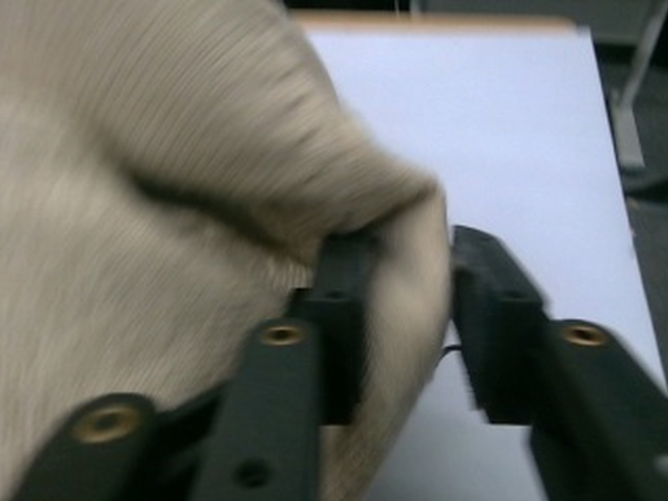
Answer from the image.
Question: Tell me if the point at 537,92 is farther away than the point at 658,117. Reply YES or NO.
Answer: NO

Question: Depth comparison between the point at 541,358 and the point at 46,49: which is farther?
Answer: point at 46,49

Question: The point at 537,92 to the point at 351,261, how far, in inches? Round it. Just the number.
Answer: 10

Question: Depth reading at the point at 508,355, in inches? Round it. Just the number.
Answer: 3

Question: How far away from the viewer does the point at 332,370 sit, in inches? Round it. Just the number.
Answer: 3

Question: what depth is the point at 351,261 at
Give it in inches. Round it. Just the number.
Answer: 4

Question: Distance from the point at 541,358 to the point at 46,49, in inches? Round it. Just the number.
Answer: 4

